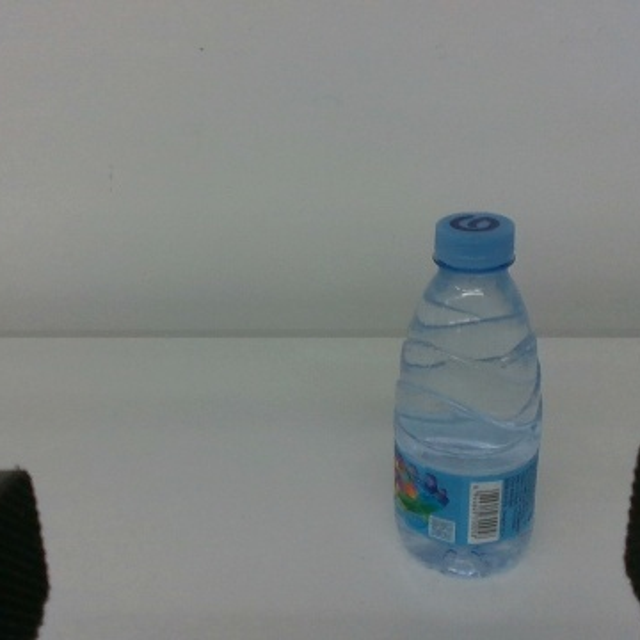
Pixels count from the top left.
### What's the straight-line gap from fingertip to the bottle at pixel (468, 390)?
~22.6 cm

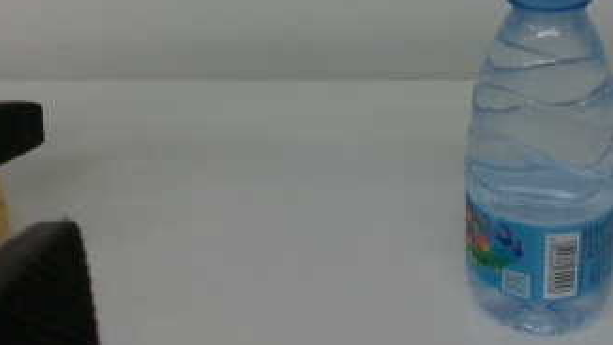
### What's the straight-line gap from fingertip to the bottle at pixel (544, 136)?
~22.4 cm

